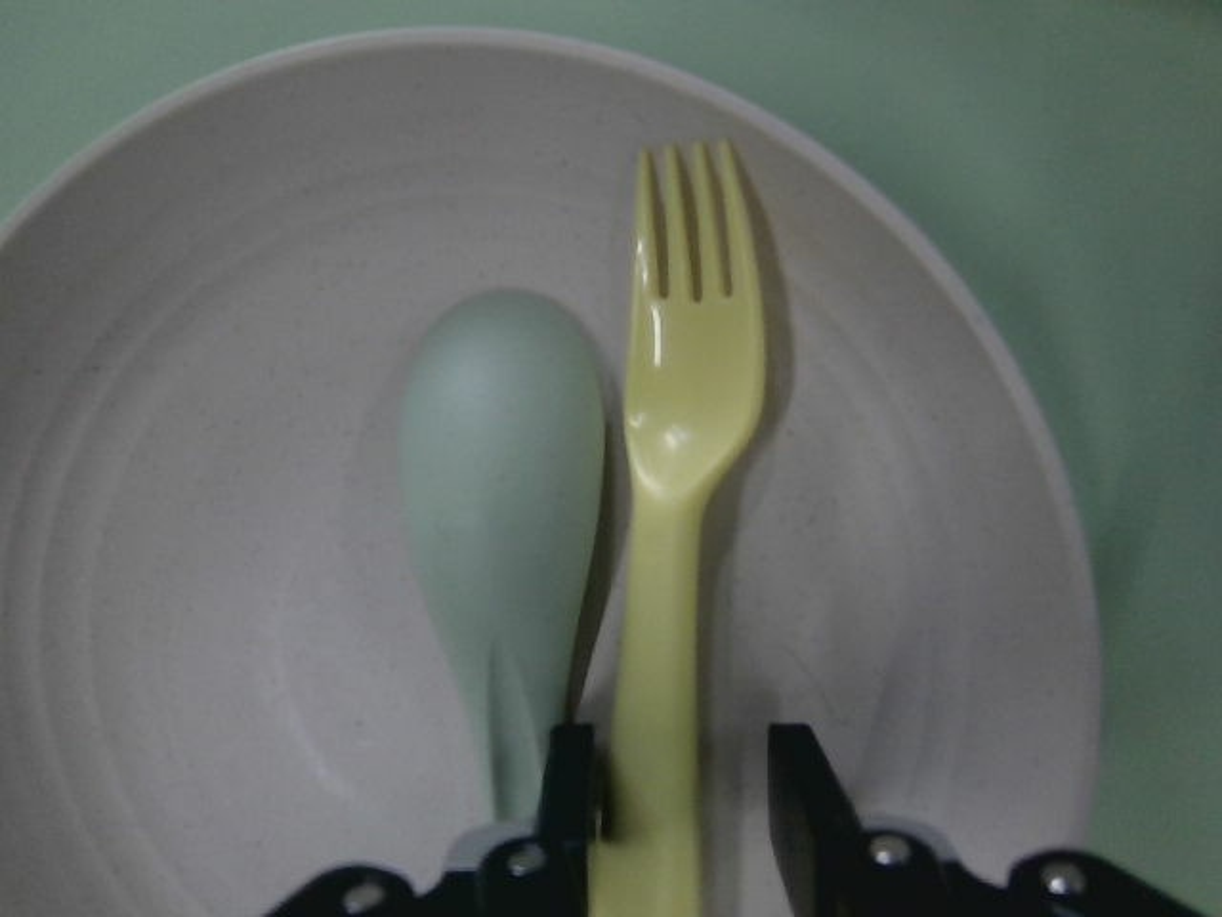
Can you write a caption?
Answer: A gripper reaches over a yellow fork and a pale green spoon on a round, greyish dish.
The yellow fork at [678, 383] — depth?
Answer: 5.8 in
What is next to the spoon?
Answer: A yellow fork is to the right of the spoon.
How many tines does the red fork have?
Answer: Four, but the fork is yellow.
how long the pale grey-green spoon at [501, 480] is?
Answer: 3.4 in
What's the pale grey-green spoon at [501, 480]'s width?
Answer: 1.2 in
